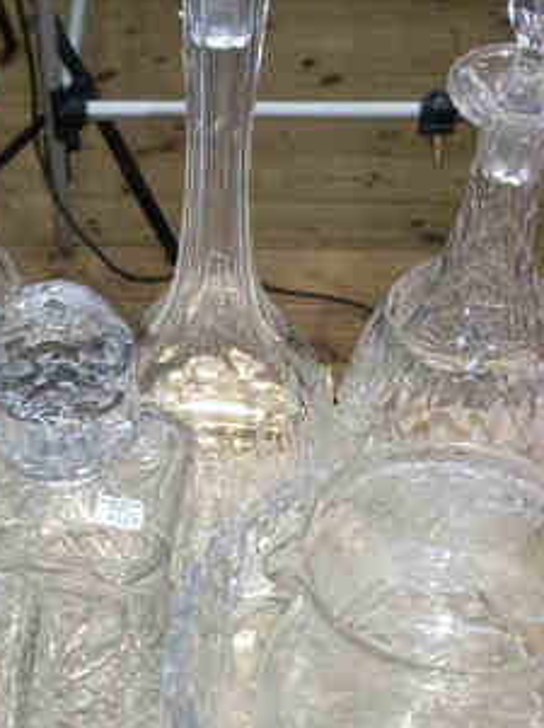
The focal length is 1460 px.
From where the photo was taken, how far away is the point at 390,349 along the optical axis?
80 cm

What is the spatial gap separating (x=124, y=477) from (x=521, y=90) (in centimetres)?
26

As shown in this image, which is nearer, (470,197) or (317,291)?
(470,197)

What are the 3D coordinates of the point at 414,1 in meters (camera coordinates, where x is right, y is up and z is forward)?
(0.21, 0.54, 2.27)

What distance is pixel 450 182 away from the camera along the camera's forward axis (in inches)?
76.2

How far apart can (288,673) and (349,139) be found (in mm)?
1436

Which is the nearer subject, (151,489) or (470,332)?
(151,489)

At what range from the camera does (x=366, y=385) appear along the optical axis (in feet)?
2.67

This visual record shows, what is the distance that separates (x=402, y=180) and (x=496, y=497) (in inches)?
52.2

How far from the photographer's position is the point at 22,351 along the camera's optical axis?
2.04 ft

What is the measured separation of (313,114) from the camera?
1457mm

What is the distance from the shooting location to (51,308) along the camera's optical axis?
64cm

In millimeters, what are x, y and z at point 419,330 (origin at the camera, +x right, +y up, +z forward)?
(79, 17, 796)

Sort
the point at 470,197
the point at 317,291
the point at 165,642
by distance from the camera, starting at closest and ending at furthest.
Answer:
the point at 165,642, the point at 470,197, the point at 317,291

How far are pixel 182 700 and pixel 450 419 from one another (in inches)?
10.9

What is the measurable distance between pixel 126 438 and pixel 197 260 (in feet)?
0.53

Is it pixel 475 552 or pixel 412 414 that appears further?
pixel 412 414

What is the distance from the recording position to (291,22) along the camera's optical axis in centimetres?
221

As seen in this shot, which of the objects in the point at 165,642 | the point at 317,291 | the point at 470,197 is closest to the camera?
the point at 165,642

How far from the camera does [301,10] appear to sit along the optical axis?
223 cm

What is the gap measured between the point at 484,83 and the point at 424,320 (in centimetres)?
13

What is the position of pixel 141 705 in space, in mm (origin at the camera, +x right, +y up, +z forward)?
(-62, -161, 680)

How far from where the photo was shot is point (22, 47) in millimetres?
2108
